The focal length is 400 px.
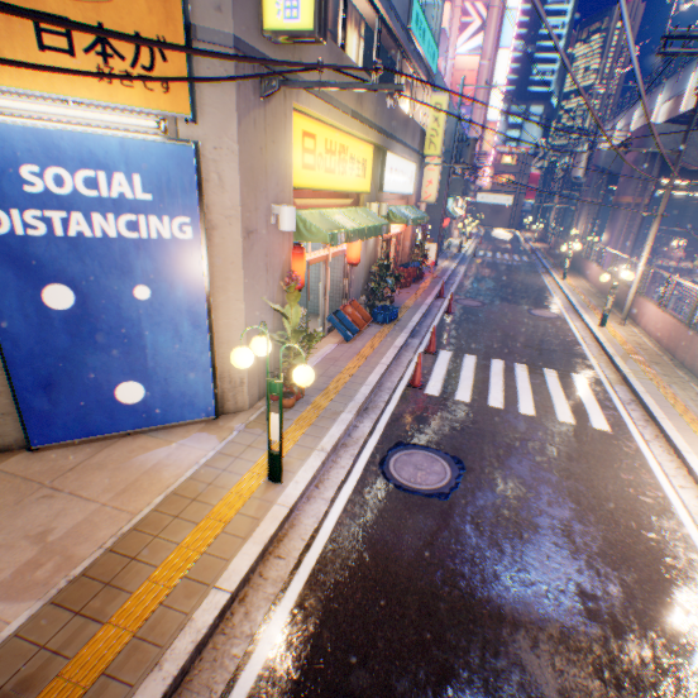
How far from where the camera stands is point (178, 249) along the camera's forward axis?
20.3 ft

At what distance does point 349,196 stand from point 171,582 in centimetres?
1100

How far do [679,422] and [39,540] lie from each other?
1146 cm

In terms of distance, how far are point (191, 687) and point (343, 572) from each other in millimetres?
1855

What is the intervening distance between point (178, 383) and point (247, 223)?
2.88 meters

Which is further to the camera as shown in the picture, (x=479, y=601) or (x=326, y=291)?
(x=326, y=291)

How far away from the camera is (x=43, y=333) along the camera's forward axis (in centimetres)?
585

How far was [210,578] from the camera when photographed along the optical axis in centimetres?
445

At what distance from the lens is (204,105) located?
5.92 metres

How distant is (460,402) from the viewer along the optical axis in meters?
9.14

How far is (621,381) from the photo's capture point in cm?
1086

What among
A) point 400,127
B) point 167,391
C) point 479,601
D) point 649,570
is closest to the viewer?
point 479,601

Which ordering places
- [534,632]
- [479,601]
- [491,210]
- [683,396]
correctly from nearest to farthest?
[534,632] → [479,601] → [683,396] → [491,210]

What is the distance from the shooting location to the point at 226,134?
6156 mm

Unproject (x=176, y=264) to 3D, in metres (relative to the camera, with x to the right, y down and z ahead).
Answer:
(-2.54, -1.23, 6.25)

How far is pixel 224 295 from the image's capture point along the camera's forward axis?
6.93 m

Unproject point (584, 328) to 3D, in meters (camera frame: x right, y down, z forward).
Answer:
(9.42, -0.80, 15.65)

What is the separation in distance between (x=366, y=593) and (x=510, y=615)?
65.4 inches

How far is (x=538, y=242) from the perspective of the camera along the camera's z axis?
49.6 m

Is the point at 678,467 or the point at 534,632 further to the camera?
the point at 678,467

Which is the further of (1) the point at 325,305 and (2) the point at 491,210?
(2) the point at 491,210

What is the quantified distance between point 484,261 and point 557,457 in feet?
87.3

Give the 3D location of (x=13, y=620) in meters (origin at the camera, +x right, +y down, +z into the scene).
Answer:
(-3.22, 2.63, 3.96)
